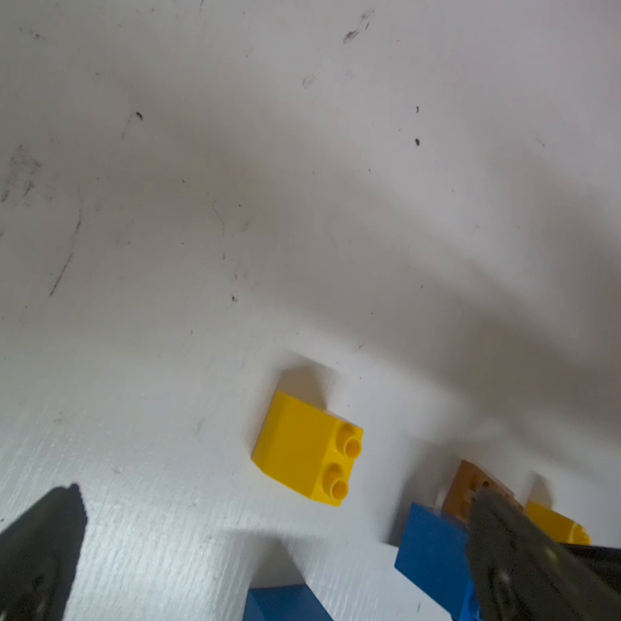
Wiping the photo from its right edge toward its left edge, which gets reached sooner, the blue brick @ (432,560) or the yellow brick @ (309,447)?
The blue brick
If we want the yellow brick @ (309,447) and the blue brick @ (432,560) less likely to touch, which way should the yellow brick @ (309,447) be nudged sideways in the picture, right or left?
Left
Which of the yellow brick @ (309,447) or the blue brick @ (432,560) has the larger y coordinate if y increases upward in the image?
The yellow brick
